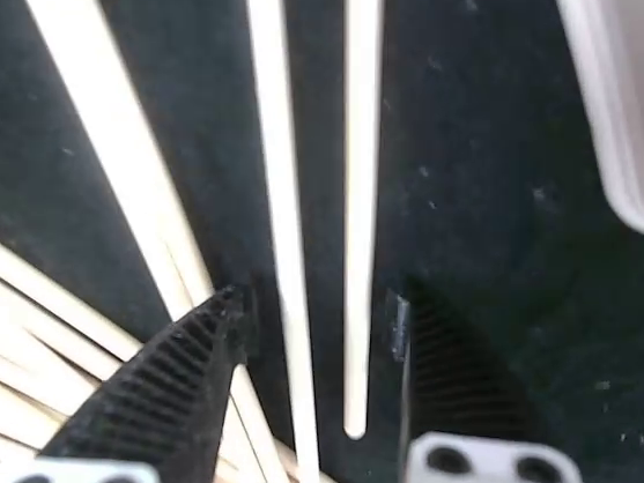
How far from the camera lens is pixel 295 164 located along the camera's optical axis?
11.2 centimetres

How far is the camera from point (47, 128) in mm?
109

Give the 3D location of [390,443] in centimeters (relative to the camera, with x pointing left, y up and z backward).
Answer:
(-1.9, -5.7, -15.0)

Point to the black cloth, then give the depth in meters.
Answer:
(478,186), 0.114 meters

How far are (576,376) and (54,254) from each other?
13.5cm

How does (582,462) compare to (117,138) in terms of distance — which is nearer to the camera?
(117,138)

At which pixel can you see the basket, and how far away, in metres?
(628, 94), 0.101 metres

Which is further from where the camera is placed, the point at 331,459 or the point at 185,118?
the point at 331,459

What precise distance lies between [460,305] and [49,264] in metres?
0.100

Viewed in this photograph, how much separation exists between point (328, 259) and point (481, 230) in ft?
0.117

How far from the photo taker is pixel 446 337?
107mm

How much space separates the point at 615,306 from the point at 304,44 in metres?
0.096

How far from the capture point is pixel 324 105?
0.346 feet

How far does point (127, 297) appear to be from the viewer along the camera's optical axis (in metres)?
0.129

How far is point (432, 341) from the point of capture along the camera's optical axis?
106 millimetres

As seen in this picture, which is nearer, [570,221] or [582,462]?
[570,221]

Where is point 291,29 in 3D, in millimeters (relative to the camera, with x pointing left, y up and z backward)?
(6, 40, -99)

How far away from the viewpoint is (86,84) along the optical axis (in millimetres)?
105

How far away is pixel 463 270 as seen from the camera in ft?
0.407
